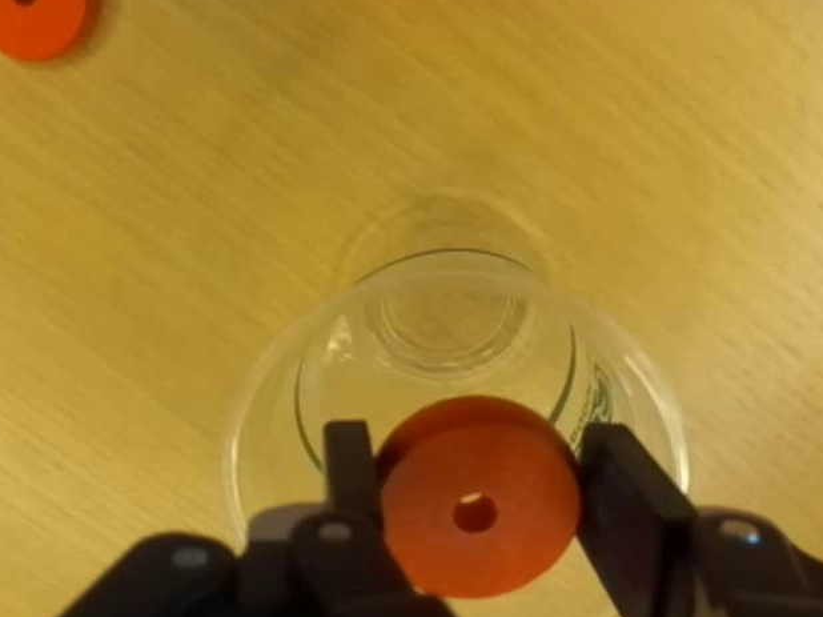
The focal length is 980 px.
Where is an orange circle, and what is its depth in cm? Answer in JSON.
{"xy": [473, 461], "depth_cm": 16.7}
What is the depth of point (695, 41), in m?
0.261
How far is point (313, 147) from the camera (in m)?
0.286
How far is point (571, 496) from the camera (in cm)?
16.8
